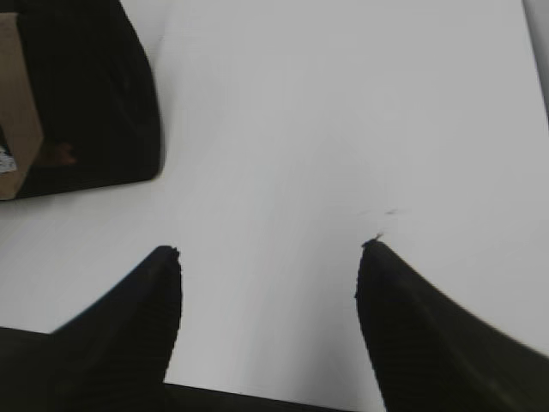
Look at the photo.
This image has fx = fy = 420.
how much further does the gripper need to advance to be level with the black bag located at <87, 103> Roughly 231 mm
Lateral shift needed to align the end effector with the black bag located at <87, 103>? Left 139 mm
